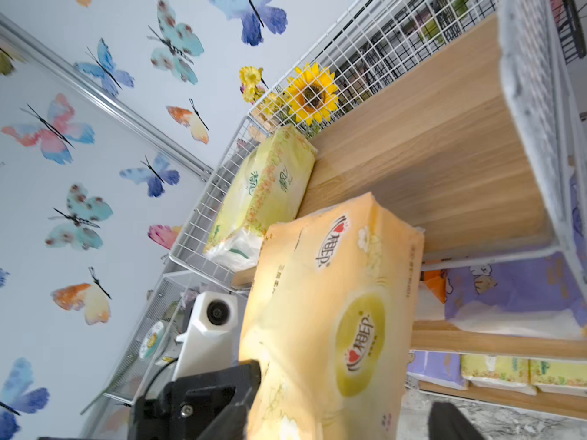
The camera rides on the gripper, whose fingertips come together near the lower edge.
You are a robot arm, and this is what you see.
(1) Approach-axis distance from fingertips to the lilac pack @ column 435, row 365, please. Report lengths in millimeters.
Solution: 293
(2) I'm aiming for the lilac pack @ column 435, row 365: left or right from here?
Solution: right
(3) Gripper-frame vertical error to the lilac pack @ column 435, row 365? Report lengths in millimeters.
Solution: 272 down
